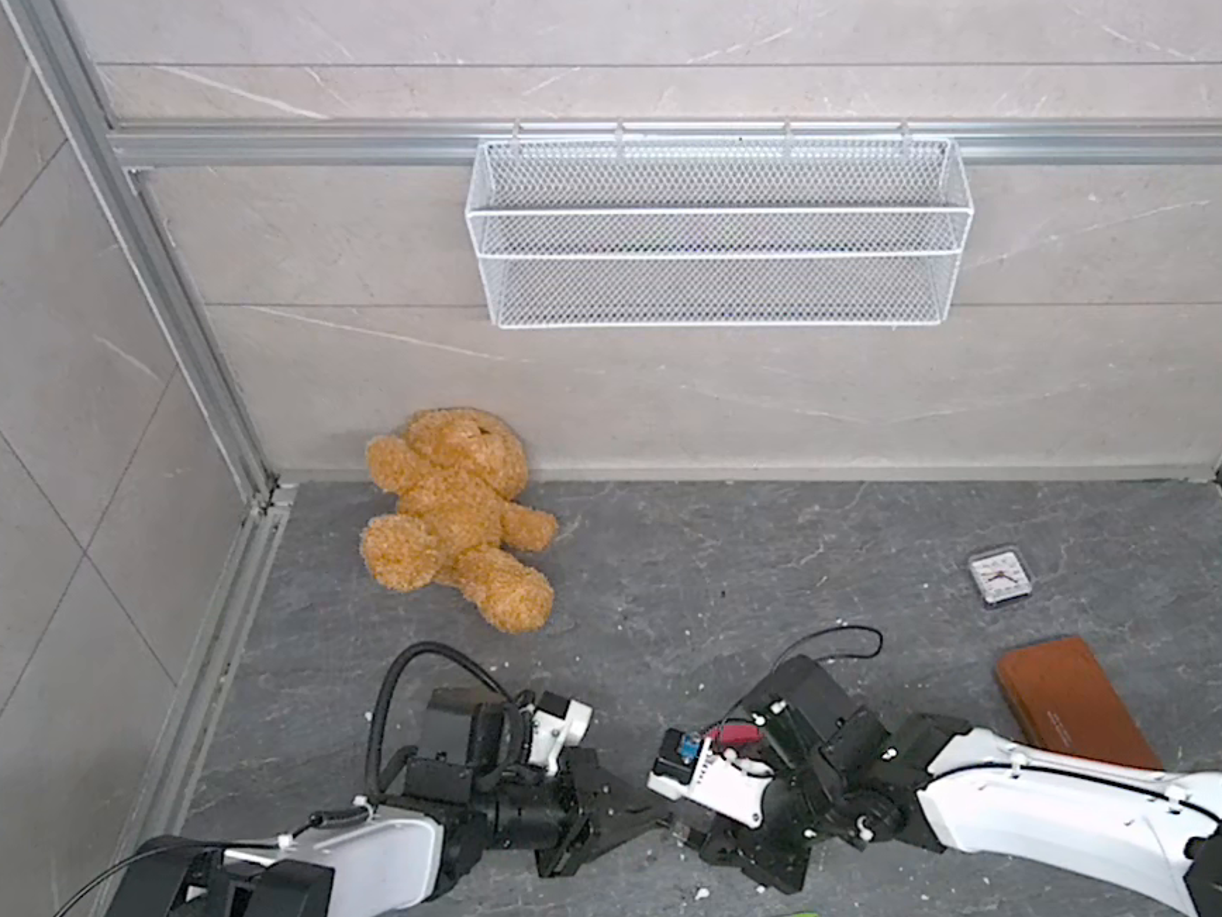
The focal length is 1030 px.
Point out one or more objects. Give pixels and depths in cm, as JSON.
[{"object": "small square pink-white packet", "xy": [1001, 575], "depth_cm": 111.2}, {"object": "brown teddy bear", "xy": [456, 475], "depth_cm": 111.3}, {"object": "white wire mesh basket", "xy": [545, 250], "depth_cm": 95.4}]
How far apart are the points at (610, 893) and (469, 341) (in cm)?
60.4
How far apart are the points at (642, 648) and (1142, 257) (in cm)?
65.1
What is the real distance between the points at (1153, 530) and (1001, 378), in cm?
25.3
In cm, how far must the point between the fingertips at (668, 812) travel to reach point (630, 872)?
9.2
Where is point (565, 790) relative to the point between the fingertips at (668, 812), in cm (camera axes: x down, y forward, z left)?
-3.1, -5.9, 7.9
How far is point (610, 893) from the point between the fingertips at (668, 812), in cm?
10.4
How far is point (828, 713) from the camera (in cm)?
70.6
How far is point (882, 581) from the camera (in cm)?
113.7
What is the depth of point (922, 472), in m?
1.256
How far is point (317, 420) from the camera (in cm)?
119.4
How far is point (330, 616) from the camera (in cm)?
110.8
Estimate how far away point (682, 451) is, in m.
1.246
